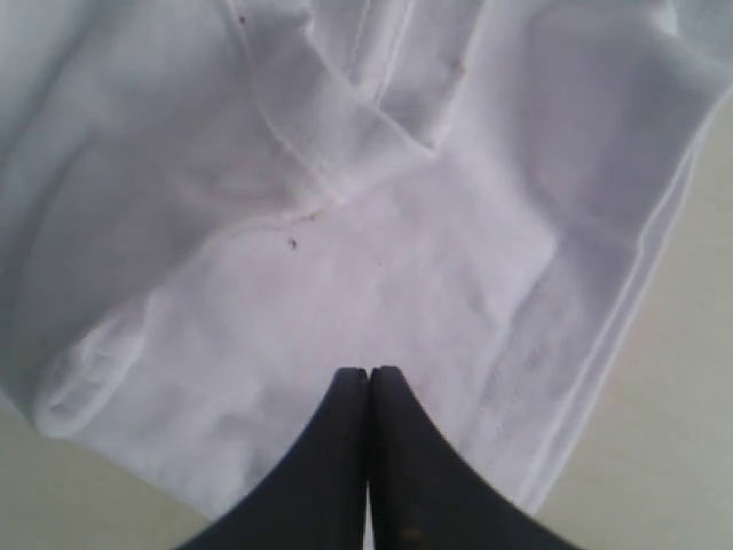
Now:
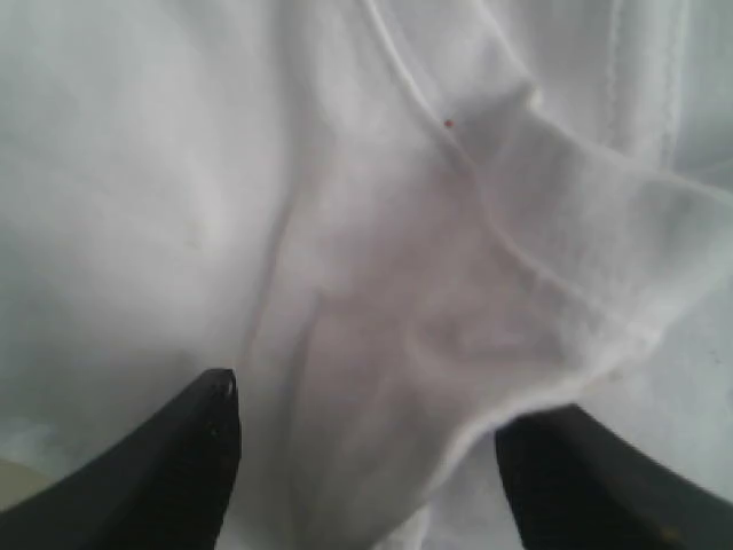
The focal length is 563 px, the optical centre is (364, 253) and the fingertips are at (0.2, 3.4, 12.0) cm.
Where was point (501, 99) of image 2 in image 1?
[285, 17]
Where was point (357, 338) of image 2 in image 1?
[119, 170]
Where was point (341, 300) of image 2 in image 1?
[112, 139]
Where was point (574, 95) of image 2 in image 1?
[334, 34]
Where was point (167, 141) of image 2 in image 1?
out of view
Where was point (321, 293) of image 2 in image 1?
[93, 130]
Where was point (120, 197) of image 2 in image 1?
out of view
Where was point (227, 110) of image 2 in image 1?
out of view
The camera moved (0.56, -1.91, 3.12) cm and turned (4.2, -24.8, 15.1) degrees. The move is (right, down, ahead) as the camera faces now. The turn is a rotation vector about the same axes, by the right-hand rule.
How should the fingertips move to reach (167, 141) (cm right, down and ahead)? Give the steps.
Same point in image 1: out of view, so can't triangulate
Estimated depth ≈ 14.3 cm
Right of the camera = (x - centre x) * depth / focal length = (167 - 364) * 14.3 / 563 = -5.0 cm
Down from the camera = (y - centre y) * depth / focal length = (141 - 253) * 14.3 / 563 = -2.8 cm
From the fingertips = (right, down, depth) - fingertips = (-5.0, -2.8, 14.3) - (0.2, 3.4, 12.0) = (-5.2, -6.2, 2.3) cm
Would closing now pinch that exact spot? no
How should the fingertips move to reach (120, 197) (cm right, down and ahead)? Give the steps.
Same point in image 1: out of view, so can't triangulate
Estimated depth ≈ 14.8 cm
Right of the camera = (x - centre x) * depth / focal length = (120 - 364) * 14.8 / 563 = -6.4 cm
Down from the camera = (y - centre y) * depth / focal length = (197 - 253) * 14.8 / 563 = -1.5 cm
From the fingertips = (right, down, depth) - fingertips = (-6.4, -1.5, 14.8) - (0.2, 3.4, 12.0) = (-6.6, -4.9, 2.8) cm
Would closing now pinch that exact spot? no
